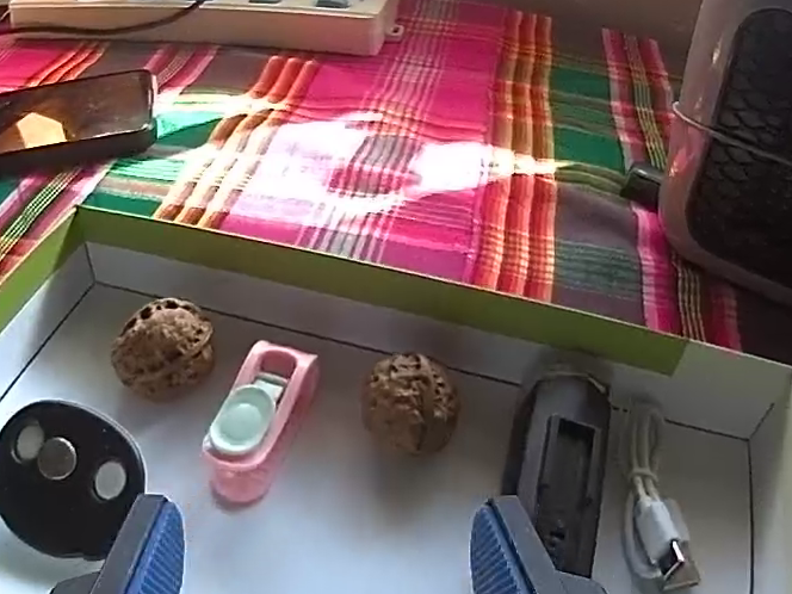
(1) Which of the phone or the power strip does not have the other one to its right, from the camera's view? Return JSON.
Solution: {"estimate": "the power strip"}
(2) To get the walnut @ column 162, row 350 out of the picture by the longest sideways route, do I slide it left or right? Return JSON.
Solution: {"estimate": "right"}
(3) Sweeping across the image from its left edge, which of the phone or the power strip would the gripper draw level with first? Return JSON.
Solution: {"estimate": "the phone"}
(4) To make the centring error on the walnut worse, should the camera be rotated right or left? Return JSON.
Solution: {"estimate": "right"}
